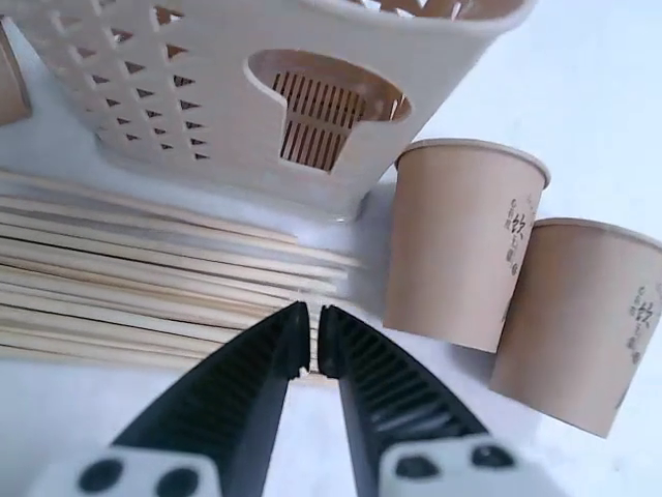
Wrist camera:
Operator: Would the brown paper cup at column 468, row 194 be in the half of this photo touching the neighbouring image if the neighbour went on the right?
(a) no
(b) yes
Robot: (b)
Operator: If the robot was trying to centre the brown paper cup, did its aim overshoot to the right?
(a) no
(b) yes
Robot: (a)
